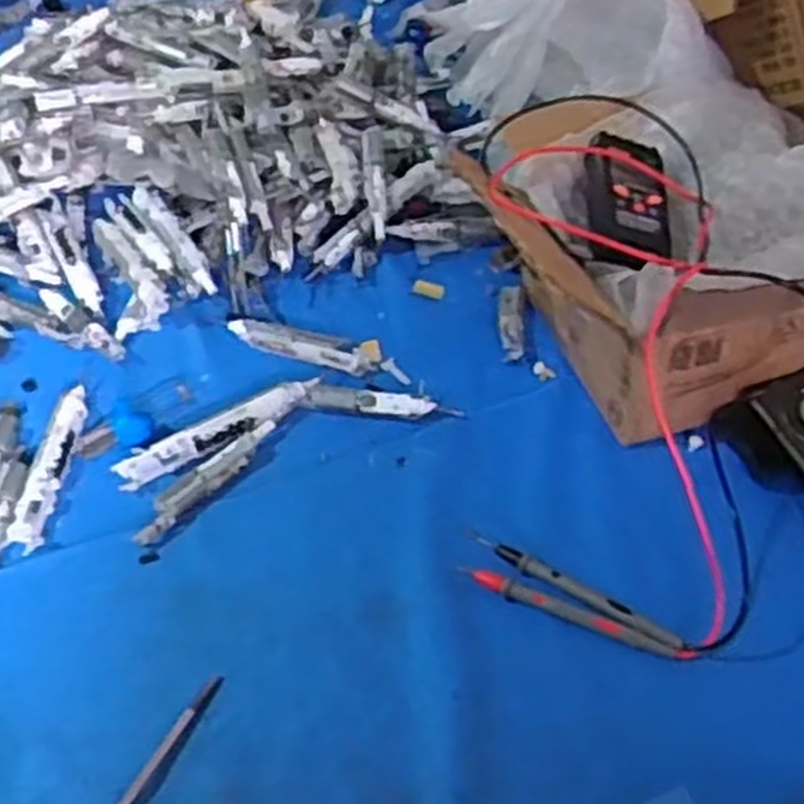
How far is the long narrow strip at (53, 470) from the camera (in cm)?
69.1
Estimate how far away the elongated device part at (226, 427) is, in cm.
70.4
